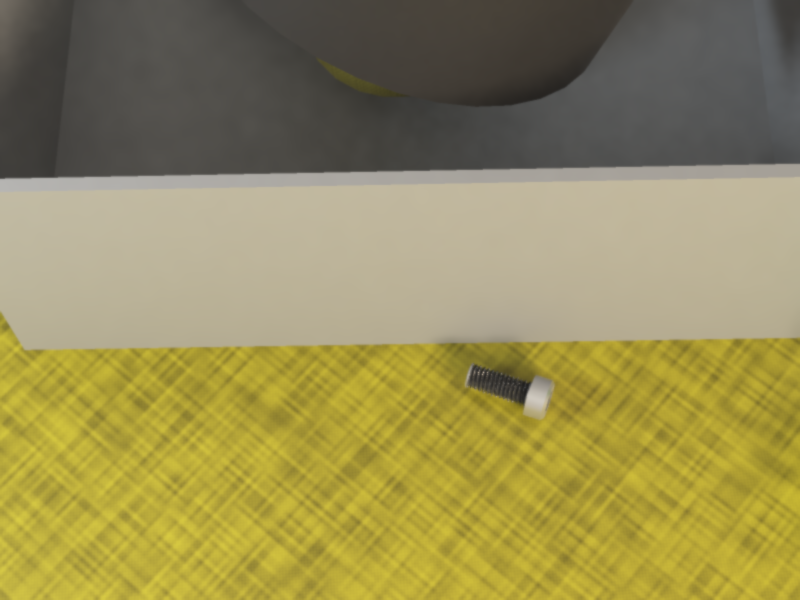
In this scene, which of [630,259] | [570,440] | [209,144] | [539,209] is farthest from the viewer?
[209,144]

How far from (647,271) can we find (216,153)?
0.191m

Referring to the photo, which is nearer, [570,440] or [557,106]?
[570,440]

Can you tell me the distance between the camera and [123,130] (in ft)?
2.040

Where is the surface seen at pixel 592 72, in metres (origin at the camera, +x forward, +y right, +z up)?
(0.627, 0.080, 0.094)

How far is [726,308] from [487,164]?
4.61 inches

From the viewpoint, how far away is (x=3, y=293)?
0.539 m

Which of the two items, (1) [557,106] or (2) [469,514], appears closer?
(2) [469,514]

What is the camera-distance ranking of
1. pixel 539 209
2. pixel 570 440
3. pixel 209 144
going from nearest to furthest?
pixel 539 209
pixel 570 440
pixel 209 144

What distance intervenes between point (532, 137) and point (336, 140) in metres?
0.080

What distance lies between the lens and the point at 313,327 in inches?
22.25

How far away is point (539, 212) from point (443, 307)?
0.076 metres

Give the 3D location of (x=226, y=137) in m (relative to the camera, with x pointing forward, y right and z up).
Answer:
(0.619, -0.071, 0.067)

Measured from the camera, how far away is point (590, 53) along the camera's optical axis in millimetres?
524

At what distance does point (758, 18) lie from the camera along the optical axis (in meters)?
0.631

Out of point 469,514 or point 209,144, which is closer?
point 469,514

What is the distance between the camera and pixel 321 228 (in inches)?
19.54

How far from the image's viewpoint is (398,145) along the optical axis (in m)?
0.614

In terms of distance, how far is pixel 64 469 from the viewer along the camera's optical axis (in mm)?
561

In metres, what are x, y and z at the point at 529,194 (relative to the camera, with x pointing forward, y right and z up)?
(0.477, 0.041, 0.033)

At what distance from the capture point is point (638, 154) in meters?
0.609

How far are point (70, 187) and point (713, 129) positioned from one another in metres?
0.271

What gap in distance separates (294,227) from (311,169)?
0.119 meters
